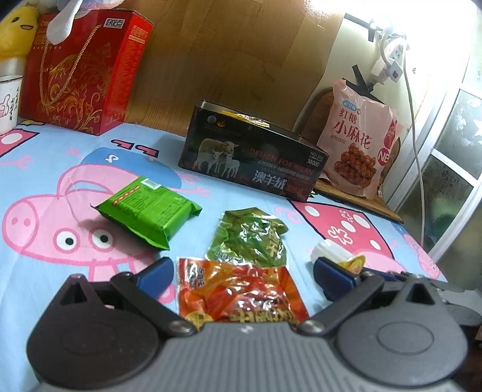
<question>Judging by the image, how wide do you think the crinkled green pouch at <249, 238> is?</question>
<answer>About 6.5 cm</answer>
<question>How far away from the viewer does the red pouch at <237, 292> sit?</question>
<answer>About 14.3 cm</answer>
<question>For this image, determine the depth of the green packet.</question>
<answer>About 16.2 cm</answer>
